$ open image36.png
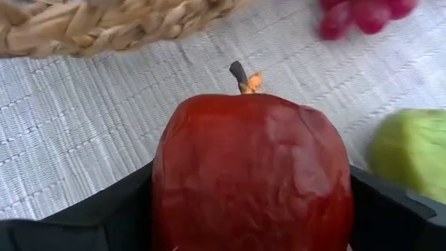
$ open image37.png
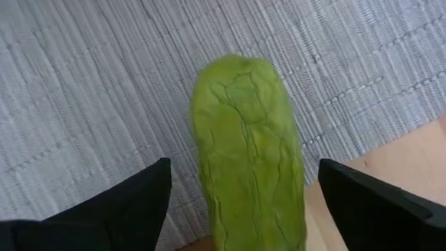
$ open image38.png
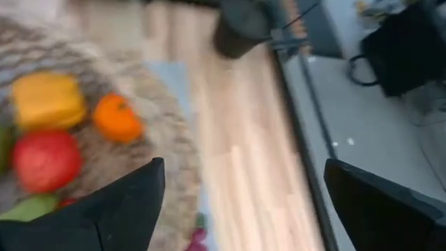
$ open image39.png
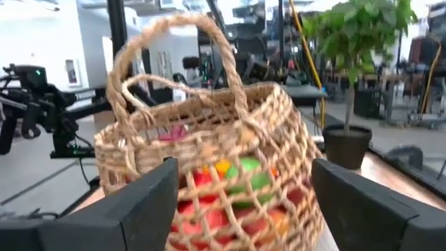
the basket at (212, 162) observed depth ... 0.228 m
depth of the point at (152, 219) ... 0.076 m
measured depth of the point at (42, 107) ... 0.704 m
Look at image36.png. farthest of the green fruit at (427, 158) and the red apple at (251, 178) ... the green fruit
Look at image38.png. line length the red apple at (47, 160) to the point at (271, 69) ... 0.461 m
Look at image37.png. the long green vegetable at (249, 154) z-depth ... 0.093 m
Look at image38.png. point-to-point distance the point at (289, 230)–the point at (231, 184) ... 0.137 m
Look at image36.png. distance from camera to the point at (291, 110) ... 0.078 m
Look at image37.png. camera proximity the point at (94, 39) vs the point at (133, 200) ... the point at (133, 200)
